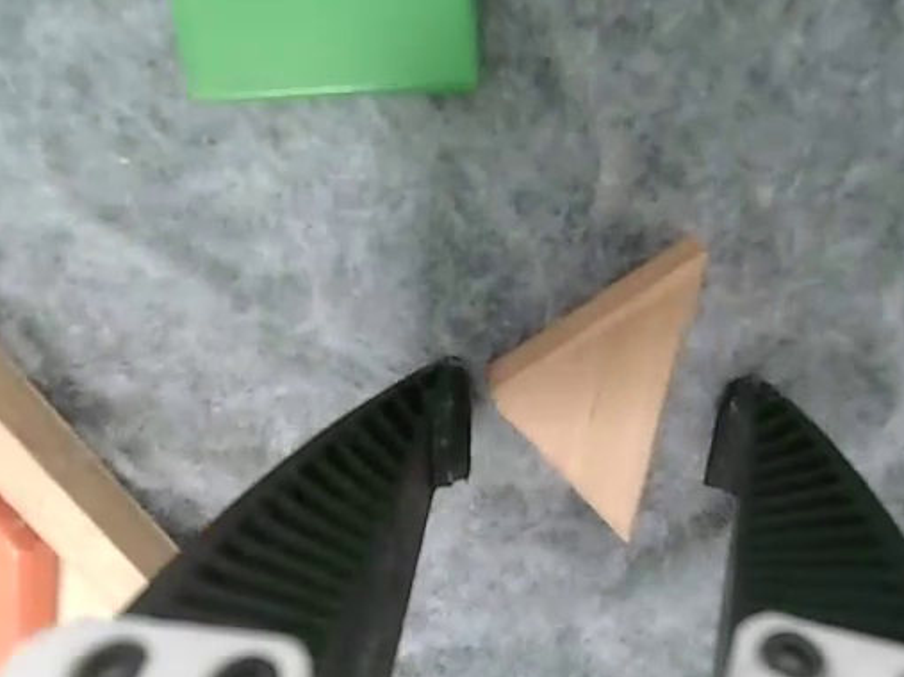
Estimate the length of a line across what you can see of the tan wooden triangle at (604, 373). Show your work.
Real size ≈ 2.2 cm
Edge pixels: (516, 348), (665, 391)
Size in pixels = sqrt((665 - 516)^2 + (391 - 348)^2) = 155 px
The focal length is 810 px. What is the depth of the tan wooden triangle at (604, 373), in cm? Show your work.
Distance from the camera = focal length * real size / size in pixels = 810 * 2.2 / 155 = 11.5 cm
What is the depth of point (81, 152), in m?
0.112
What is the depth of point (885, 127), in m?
0.104
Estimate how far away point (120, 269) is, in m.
0.118
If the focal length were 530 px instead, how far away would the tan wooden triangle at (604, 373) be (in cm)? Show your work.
Distance from the camera = focal length * real size / size in pixels = 530 * 2.2 / 155 = 7.5 cm
